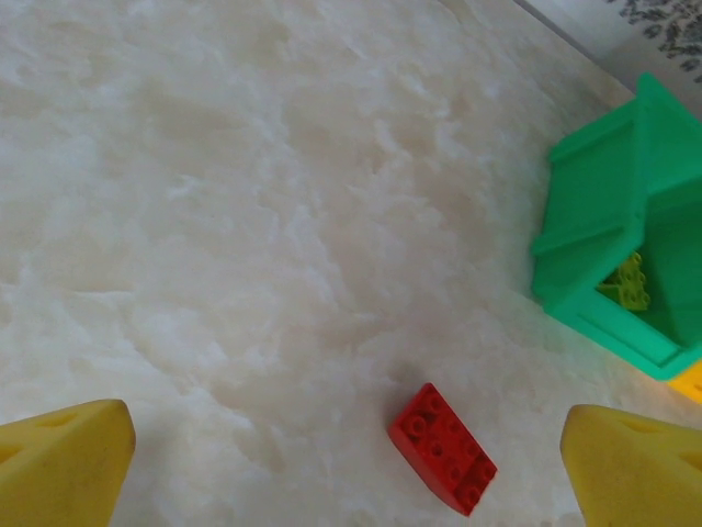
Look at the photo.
Prompt: Is the separation between the loose red brick @ <442, 447> and the camera under 12cm?
Response: No.

Prompt: From where the camera sits, does point <78, 370> lie nearer than point <474, 300>?
Response: Yes.

Prompt: Estimate depth: point <378, 81>. Report lengths in centimeters.
Response: About 29.6cm.

Prompt: How far do you reckon point <474, 300> is from the loose red brick @ <442, 447> (centimeters)?
Response: About 10.2cm.

Prompt: Point <83, 470> vs point <484, 347>: is the first one farther from the camera?
Response: No.

